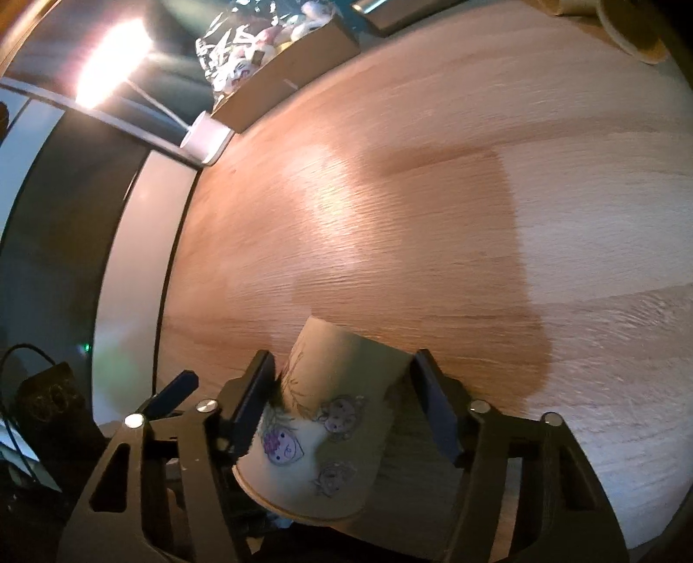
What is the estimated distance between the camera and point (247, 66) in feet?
0.851

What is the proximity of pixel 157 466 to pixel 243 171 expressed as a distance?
356 millimetres

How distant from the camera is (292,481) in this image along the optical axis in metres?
0.085

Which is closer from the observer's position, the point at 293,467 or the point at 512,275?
the point at 293,467

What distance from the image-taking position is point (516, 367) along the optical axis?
3.96 inches

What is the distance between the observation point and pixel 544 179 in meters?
0.107

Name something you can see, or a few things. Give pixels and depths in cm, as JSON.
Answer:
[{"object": "cream paper cup", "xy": [323, 416], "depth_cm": 9.4}]

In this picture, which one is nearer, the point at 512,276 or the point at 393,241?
the point at 512,276

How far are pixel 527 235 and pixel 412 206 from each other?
7.2cm

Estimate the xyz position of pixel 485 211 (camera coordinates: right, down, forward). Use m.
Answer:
(0.076, -0.040, 0.127)

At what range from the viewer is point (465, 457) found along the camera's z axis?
0.198 ft

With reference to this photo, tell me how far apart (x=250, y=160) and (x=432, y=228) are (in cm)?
28.8

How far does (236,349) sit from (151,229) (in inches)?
13.35

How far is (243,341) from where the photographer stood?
22.6 cm

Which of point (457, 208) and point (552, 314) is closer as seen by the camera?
point (552, 314)

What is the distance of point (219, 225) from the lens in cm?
32.1

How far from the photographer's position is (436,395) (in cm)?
8.5

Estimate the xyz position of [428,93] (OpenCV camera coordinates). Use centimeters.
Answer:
(6.8, -15.6, 16.9)
